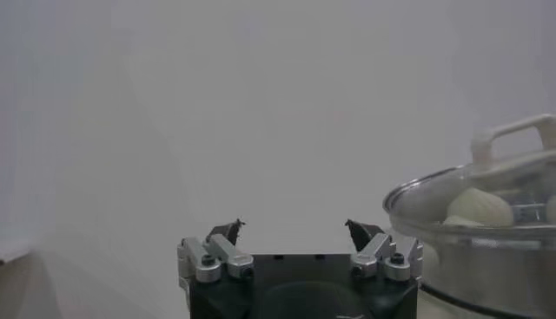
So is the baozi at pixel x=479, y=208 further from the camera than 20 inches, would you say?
No.
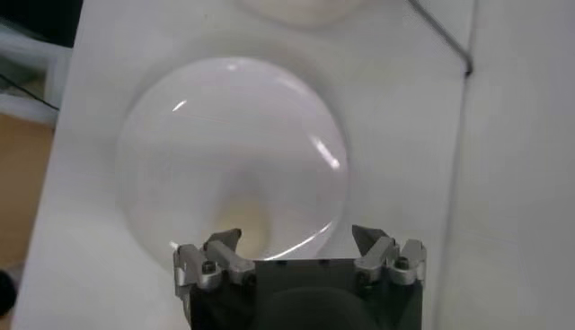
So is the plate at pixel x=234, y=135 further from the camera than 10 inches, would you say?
Yes.
